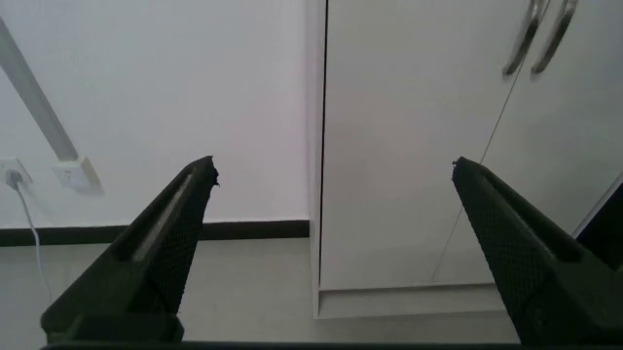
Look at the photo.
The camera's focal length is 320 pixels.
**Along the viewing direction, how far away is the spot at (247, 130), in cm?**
72.5 cm

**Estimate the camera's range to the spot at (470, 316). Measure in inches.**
31.5 in

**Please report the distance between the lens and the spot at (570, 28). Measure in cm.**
37.0 cm

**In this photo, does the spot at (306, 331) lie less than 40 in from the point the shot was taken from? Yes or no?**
yes

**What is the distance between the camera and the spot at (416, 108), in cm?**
42.2 cm

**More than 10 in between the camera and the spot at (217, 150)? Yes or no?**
yes

